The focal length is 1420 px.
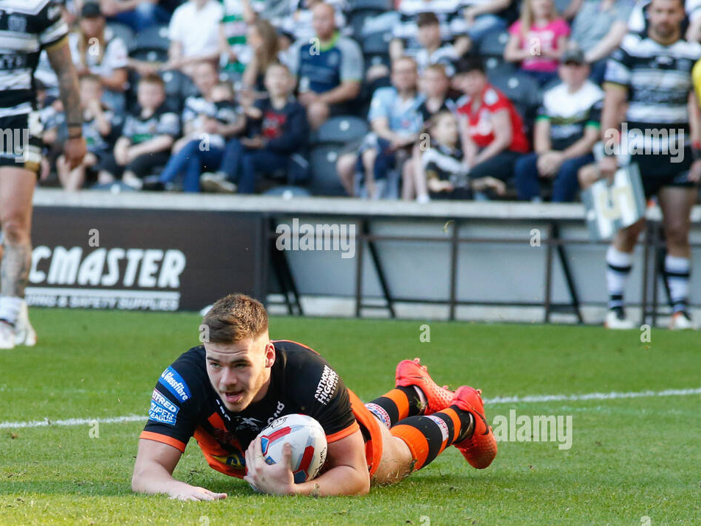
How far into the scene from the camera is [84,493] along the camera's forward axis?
4507 mm

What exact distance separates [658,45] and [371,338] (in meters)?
3.71

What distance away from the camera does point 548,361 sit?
969 centimetres

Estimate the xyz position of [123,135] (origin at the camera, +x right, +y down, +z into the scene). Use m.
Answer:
(-2.56, -1.43, 15.97)

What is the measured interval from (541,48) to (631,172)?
3.21 metres

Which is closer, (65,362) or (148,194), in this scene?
(65,362)

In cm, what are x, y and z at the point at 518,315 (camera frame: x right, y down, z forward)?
(165, 51, 1399)

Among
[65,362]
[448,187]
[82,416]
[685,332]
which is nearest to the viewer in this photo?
[82,416]

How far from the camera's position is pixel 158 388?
4.47 metres

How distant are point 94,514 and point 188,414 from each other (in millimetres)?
526

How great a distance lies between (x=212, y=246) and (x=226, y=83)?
211cm

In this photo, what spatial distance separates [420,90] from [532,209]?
200 centimetres

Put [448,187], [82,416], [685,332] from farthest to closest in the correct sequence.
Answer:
1. [448,187]
2. [685,332]
3. [82,416]

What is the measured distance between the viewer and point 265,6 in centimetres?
1717

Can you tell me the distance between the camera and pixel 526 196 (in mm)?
14075

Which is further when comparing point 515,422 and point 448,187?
point 448,187

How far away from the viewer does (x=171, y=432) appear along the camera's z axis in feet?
14.6

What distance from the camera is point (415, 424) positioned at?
5.25 m

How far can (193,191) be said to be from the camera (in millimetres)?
14915

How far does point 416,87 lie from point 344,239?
1812 mm

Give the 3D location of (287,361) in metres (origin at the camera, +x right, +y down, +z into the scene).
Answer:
(-0.20, 0.32, 4.58)

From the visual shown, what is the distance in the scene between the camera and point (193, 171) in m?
15.0
